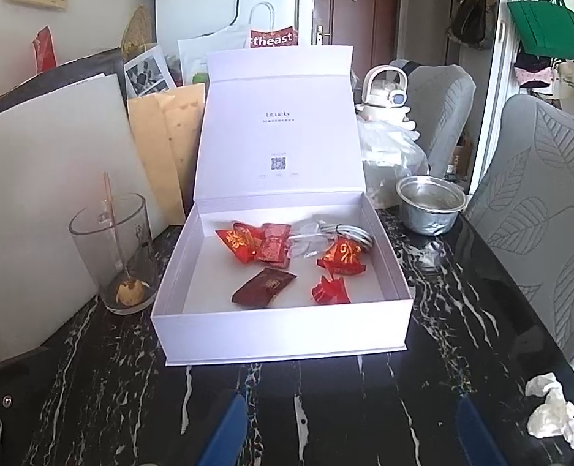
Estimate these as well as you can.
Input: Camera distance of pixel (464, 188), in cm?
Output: Somewhere near 217.8cm.
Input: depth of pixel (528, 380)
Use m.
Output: Roughly 0.268m.
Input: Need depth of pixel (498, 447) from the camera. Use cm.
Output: It's roughly 6.9cm from the lens.
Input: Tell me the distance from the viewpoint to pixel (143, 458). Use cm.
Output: It's about 23.8cm away.
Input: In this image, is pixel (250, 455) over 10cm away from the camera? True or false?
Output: true
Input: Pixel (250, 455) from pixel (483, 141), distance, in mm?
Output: About 2190mm.
